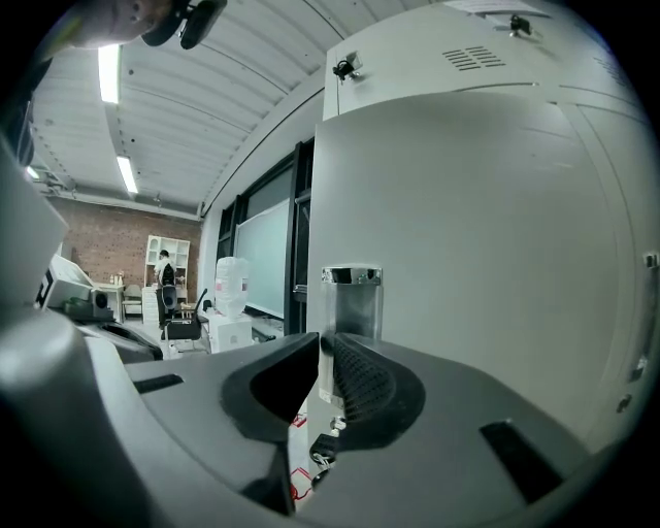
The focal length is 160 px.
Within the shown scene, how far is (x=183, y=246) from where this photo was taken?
9.846ft

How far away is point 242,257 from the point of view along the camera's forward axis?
2.241m

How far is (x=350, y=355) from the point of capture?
0.085 meters

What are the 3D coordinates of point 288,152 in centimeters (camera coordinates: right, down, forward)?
(-47.5, -126.9, 162.3)

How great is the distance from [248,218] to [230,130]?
138.5 centimetres

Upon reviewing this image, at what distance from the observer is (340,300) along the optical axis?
10.8cm

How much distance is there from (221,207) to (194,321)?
8.319 ft

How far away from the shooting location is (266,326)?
79.74 inches

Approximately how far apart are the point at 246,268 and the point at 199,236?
3474 mm

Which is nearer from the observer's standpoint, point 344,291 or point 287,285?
point 344,291

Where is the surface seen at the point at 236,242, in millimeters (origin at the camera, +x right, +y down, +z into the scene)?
(-1591, -266, 2481)

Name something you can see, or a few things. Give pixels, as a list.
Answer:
- chrome latch plate [352,275]
- broad plain panel [465,238]

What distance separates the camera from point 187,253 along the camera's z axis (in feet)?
10.066

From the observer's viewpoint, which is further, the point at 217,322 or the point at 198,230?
the point at 198,230

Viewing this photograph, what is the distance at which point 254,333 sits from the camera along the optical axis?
154.2cm

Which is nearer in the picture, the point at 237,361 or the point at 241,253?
the point at 237,361

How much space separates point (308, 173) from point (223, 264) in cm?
119.3

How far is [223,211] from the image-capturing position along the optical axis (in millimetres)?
3148
